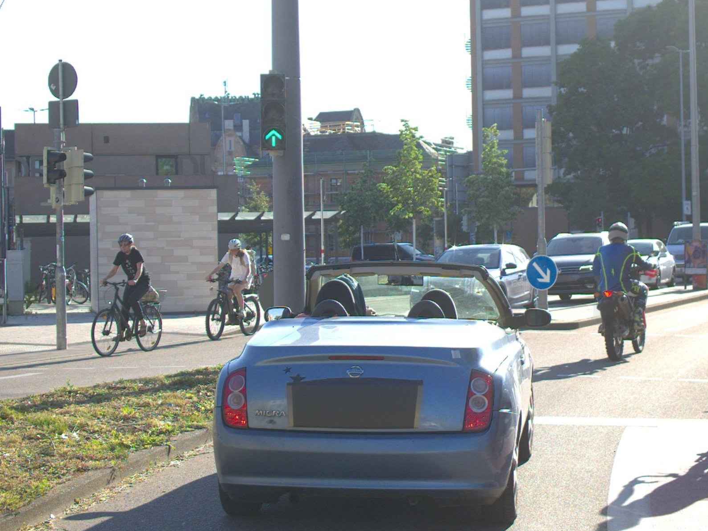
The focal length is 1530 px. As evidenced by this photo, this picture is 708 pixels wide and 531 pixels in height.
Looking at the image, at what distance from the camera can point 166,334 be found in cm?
2360

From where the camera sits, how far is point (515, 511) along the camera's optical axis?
792cm

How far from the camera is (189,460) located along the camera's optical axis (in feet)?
35.0

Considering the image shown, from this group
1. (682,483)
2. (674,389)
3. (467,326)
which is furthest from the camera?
(674,389)

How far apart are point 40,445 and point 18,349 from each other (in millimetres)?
13985

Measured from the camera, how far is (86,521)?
841 centimetres

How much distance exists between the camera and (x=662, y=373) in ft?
58.3

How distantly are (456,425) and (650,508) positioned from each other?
1.89 m

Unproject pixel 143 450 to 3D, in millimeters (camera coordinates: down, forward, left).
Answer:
(1257, 10476, 1440)

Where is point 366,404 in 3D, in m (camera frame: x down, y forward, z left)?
(0.70, 7.77, -0.06)

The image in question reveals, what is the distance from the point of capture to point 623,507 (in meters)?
9.00

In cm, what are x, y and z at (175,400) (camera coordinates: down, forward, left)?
(114, 1307, 152)

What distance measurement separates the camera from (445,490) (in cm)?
766

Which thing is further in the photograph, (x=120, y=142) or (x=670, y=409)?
(x=120, y=142)

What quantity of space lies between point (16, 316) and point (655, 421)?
62.6 ft

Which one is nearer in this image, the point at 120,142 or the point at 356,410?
the point at 356,410

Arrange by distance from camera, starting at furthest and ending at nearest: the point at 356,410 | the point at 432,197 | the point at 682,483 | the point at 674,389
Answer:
the point at 432,197 > the point at 674,389 > the point at 682,483 > the point at 356,410

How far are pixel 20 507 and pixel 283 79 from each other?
330 inches

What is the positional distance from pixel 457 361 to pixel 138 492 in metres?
2.64

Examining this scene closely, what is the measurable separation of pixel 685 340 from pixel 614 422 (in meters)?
10.2

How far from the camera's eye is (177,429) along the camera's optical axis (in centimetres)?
1136

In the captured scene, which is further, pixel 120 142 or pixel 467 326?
pixel 120 142

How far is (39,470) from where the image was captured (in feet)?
31.1
